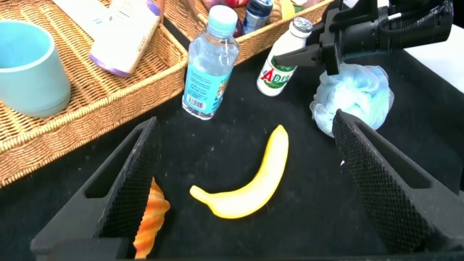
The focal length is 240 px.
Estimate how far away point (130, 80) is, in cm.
38.1
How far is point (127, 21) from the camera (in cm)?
31.6
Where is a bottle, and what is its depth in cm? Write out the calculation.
Position in the image: (213, 48)
Endpoints: (188, 53), (231, 69)
Size in pixels = √((231 − 188)² + (69 − 53)²) = 46 px
Actual size ≈ 5.7 cm
Depth = focal length × actual size ÷ size in pixels = 240 × 5.7 ÷ 46 = 29.7 cm
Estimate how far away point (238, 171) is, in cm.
35.2
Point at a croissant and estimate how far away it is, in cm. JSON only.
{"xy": [158, 206], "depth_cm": 26.5}
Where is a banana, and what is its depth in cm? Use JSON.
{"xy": [234, 204], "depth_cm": 29.7}
